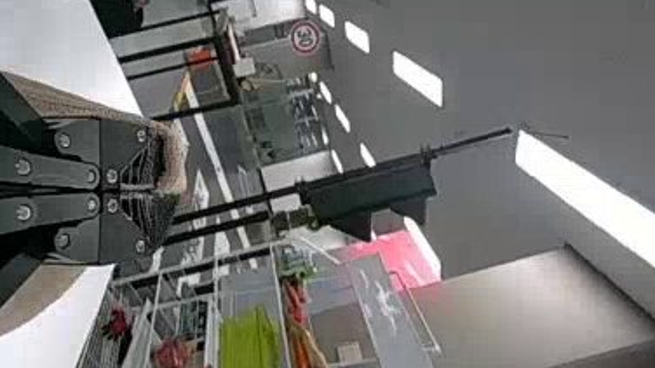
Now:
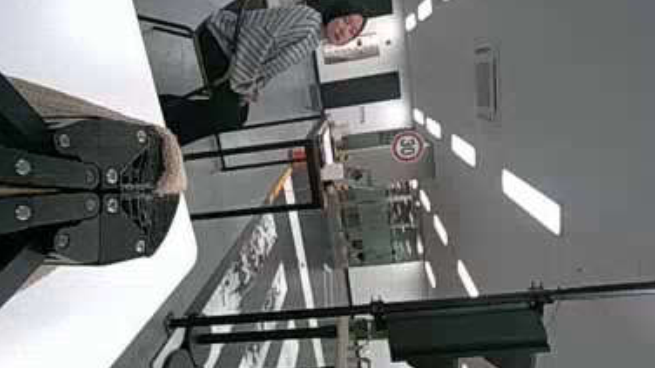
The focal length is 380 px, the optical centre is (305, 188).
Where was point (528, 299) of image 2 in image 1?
[419, 158]
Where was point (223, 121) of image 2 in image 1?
[117, 23]
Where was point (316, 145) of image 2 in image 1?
[225, 41]
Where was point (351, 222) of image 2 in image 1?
[256, 123]
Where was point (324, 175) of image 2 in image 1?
[237, 71]
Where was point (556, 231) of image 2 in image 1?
[439, 103]
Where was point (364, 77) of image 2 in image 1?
out of view
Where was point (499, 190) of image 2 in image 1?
[390, 73]
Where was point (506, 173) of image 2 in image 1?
[396, 55]
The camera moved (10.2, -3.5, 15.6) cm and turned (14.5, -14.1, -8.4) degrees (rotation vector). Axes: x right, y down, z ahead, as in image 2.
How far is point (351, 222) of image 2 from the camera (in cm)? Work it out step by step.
Same point in image 1: (256, 123)
Lens distortion: small
Without the rotation = (256, 123) rotated by (-14.5, 14.1, 8.4) degrees = (353, 221)
Disparity in x = 353 − 351 = 2 px, too small to triangulate
Depth ≈ 1043.6 cm
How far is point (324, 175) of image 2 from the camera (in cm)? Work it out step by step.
Same point in image 1: (237, 71)
Lens distortion: small
Without the rotation = (237, 71) rotated by (-14.5, 14.1, 8.4) degrees = (342, 170)
Disparity in x = 342 − 324 = 18 px
Pixels from centre = 342 − 305 = 37 px
Depth = (focal length × move right − pixels from centre × move ahead) / disparity = (380 × 10.2 − 37 × 15.6) / 18 = (3876 − 577.2) / 18 = 3298.8 / 18 = 183.3 cm
